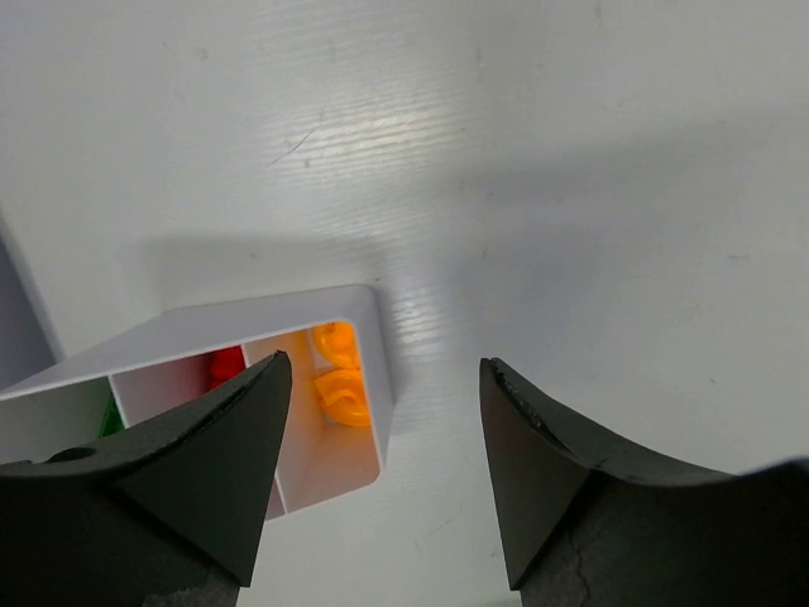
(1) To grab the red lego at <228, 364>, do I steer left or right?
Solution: Left, judging by the image.
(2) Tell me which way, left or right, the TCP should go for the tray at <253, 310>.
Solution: Confirmed: left.
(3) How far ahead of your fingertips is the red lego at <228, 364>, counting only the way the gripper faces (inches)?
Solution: I'd say 3in.
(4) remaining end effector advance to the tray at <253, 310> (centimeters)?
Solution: Close to 9cm.
